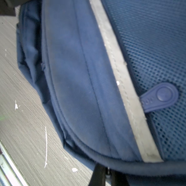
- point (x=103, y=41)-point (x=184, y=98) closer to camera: point (x=184, y=98)
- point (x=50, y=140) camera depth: 23.0 cm
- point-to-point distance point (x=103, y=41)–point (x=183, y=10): 5.0 cm
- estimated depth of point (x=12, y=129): 28.6 cm
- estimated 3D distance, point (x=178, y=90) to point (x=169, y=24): 3.7 cm
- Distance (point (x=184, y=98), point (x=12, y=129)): 34.4 cm
